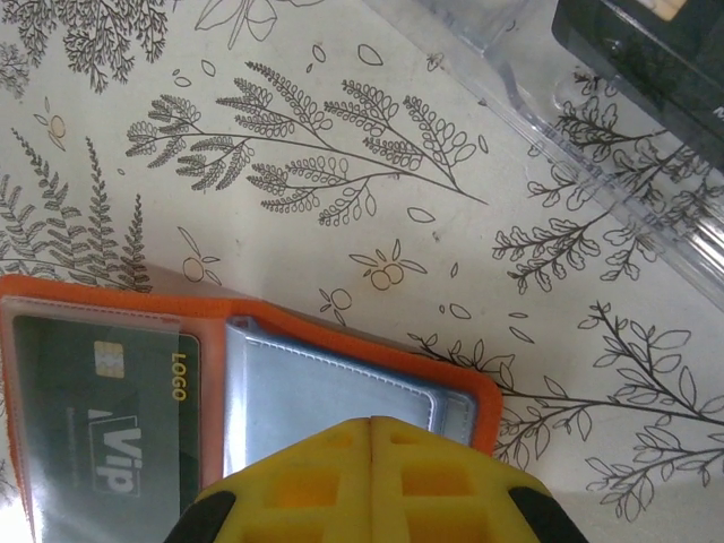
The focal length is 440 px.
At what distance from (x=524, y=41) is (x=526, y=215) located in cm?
3.3

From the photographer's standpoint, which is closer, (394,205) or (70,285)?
(394,205)

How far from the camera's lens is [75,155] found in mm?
150

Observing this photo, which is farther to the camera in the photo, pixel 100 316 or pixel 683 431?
pixel 100 316

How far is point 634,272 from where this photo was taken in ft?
0.275

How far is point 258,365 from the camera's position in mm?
121

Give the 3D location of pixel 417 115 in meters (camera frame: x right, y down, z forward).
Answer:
(0.011, -0.034, 0.096)

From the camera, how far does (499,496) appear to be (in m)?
0.061

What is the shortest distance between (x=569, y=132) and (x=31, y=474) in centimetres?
18.4

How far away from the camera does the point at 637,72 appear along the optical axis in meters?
0.077

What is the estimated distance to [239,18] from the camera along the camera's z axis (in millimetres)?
110

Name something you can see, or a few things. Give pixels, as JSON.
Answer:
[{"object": "clear plastic tray", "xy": [634, 169]}]

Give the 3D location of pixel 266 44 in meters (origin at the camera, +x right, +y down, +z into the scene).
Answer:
(-0.024, -0.056, 0.108)

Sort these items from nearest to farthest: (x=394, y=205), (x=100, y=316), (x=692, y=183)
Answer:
(x=692, y=183)
(x=394, y=205)
(x=100, y=316)

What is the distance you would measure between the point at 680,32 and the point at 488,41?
3.2 cm

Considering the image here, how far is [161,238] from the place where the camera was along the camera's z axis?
0.139 metres

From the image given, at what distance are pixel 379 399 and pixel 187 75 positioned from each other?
0.101m

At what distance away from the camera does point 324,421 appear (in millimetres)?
114
